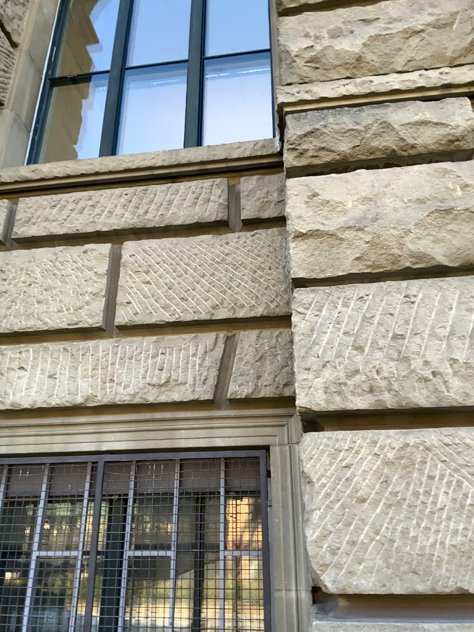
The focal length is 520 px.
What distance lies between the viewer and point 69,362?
228 centimetres

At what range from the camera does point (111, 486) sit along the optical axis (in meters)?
2.22

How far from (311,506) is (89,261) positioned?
1555 mm

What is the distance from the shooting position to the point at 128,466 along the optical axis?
2.22 meters

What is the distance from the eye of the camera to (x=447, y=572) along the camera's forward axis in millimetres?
1413

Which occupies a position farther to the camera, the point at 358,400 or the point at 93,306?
the point at 93,306

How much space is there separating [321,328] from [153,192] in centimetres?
126

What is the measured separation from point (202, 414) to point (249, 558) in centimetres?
65

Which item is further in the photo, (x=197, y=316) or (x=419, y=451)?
(x=197, y=316)

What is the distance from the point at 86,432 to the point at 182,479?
453 mm

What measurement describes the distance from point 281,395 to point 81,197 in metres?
1.44

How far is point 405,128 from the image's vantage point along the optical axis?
2.05 metres

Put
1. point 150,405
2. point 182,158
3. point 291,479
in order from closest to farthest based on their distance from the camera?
point 291,479, point 150,405, point 182,158

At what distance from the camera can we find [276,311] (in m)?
2.24

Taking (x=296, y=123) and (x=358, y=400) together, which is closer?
(x=358, y=400)

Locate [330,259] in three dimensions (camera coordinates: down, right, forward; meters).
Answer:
(-0.18, 0.35, 1.92)

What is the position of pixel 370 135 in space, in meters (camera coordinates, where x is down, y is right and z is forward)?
(-0.69, 0.53, 2.07)

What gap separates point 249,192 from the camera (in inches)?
99.1

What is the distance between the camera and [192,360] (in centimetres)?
221

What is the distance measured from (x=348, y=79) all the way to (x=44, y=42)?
92.5 inches

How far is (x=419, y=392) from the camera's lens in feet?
5.30

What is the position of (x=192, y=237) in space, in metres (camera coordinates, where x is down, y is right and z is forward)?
(-0.34, -0.20, 2.46)

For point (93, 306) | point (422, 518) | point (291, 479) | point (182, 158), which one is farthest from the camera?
point (182, 158)
